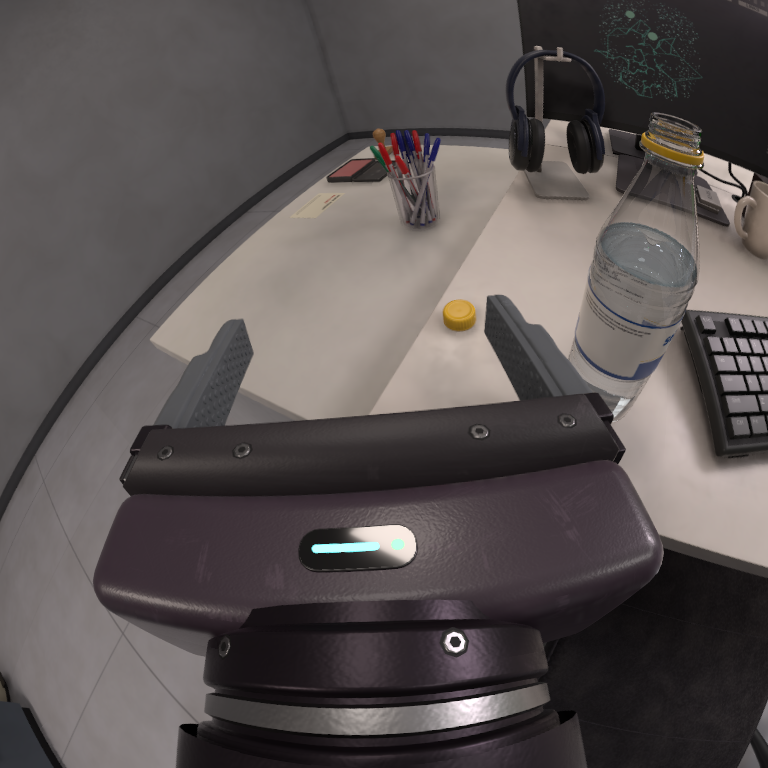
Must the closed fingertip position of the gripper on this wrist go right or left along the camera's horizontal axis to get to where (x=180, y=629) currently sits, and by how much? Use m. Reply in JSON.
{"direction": "left", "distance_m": 0.027}

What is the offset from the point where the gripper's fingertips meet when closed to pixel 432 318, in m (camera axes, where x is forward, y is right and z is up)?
(0.181, 0.055, 0.036)

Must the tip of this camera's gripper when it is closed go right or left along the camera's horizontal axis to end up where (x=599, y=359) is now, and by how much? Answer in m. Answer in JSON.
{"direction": "right", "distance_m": 0.140}

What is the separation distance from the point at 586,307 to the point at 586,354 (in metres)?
0.032

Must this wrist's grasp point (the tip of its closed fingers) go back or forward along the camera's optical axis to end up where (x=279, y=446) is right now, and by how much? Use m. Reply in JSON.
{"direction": "back", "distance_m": 0.088}

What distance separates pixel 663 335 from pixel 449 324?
0.195 m

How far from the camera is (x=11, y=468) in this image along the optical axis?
1.369 meters

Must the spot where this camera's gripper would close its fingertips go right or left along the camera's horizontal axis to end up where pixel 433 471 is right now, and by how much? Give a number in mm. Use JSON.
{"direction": "right", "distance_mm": 18}

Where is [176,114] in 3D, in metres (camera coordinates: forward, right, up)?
(1.672, -1.407, 1.827)

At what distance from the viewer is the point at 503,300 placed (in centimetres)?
14.8

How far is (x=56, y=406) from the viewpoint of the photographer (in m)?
1.631

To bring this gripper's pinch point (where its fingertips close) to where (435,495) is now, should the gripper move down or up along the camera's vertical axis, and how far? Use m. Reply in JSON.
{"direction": "down", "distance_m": 0.047}

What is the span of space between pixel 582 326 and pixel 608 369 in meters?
0.031

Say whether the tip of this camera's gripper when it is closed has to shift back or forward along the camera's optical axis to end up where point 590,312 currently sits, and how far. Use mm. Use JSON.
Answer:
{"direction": "forward", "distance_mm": 22}

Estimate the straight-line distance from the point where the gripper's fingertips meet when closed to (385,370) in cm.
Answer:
22.2

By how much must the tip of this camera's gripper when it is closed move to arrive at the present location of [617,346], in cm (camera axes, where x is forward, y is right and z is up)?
(1.4, 14.2, -0.6)

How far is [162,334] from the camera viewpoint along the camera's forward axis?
536mm

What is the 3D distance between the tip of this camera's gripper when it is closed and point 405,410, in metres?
0.140

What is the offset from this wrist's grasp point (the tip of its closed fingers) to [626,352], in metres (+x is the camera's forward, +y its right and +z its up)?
(0.013, 0.147, -0.010)

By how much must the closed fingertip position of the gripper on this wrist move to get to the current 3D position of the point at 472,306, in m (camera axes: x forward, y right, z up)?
(0.161, 0.091, 0.044)
